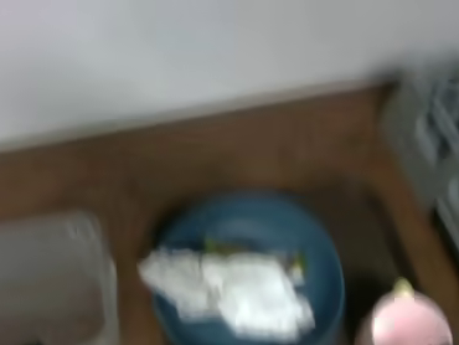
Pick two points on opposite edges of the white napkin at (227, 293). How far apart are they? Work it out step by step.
Physical size ≈ 16.9 cm
Edges: (151, 287), (308, 301)
Size in the image = √((308 - 151)² + (301 - 287)²) = 158 px
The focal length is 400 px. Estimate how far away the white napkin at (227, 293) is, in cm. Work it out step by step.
Distance from the camera = focal length × physical size / size in the image = 400 × 16.9 / 158 = 42.8 cm
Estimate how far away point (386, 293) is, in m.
0.478
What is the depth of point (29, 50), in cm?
42.0
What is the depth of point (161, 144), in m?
0.553
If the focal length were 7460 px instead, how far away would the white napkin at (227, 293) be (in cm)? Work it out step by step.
Distance from the camera = focal length × physical size / size in the image = 7460 × 16.9 / 158 = 797.9 cm
